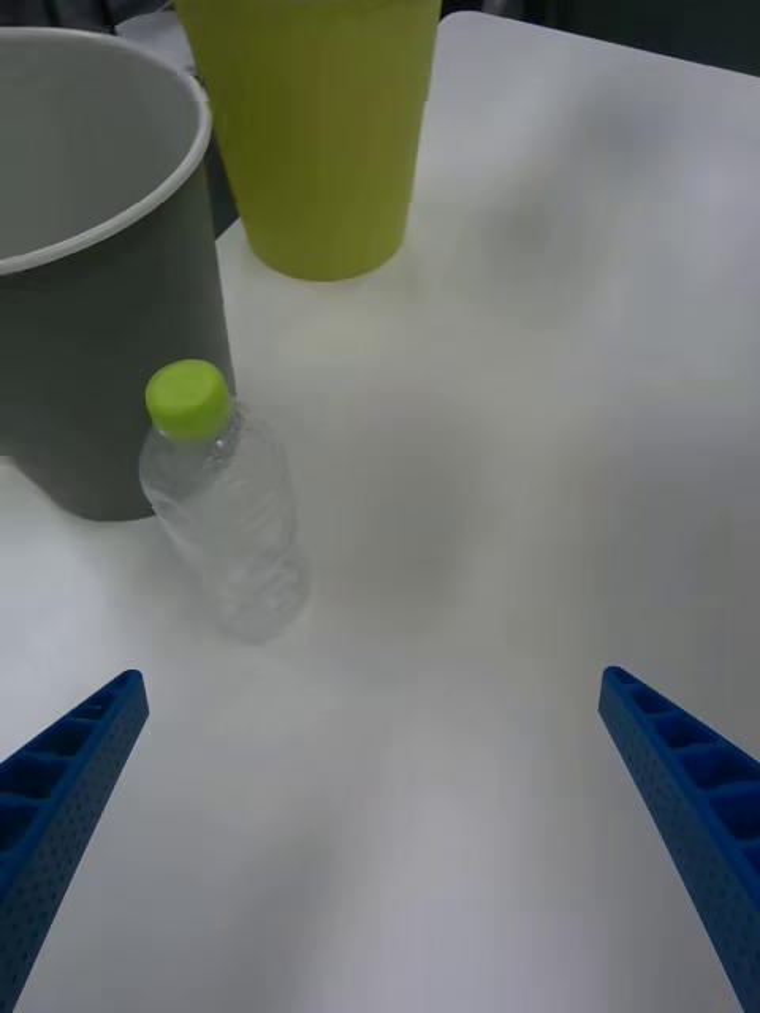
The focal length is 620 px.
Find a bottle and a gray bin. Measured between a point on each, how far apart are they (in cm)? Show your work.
Bottle: pixel (230, 515), depth ≈ 27.4 cm
Gray bin: pixel (95, 318), depth ≈ 28.3 cm
Difference in the image plane ≈ 11.0 cm
Depth difference = 28.3 - 27.4 = 0.9 cm
Straight-line distance = √(difference in the image plane² + depth difference²) = √(11.0² + 0.9²) = 11.0 cm
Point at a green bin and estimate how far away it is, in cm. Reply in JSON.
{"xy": [317, 144], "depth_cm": 46.2}
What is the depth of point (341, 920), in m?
0.320
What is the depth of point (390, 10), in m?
0.395
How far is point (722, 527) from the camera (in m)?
0.447
